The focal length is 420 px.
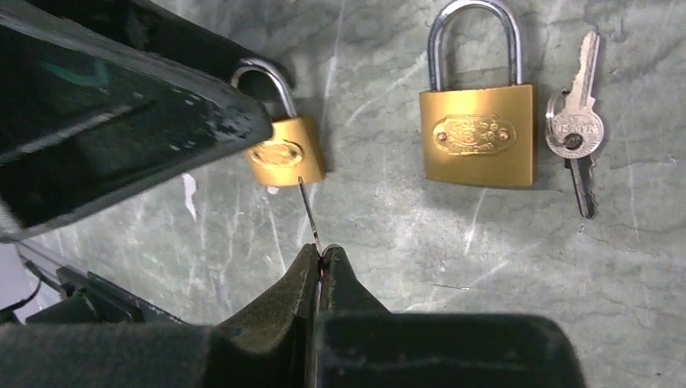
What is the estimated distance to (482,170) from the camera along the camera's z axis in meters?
0.135

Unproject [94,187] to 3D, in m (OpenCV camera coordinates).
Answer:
(-0.079, -0.002, 0.131)

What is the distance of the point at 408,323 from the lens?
34 mm

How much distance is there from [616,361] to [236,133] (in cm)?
14.8

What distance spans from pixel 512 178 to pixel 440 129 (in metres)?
0.028

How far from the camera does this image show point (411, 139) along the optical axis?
0.526ft

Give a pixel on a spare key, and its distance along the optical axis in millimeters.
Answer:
(576, 132), 122 millimeters

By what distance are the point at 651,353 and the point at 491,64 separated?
10.7 cm

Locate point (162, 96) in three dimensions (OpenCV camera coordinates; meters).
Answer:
(-0.054, -0.029, 0.125)

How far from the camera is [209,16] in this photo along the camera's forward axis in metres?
0.207

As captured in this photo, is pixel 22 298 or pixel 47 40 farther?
pixel 22 298

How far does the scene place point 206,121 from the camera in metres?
0.129

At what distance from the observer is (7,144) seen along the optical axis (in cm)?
12.1

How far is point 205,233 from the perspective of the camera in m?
0.280

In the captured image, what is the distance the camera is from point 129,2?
0.544 ft

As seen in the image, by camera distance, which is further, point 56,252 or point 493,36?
point 56,252

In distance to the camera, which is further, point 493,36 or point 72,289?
point 72,289

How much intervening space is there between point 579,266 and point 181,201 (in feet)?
0.792
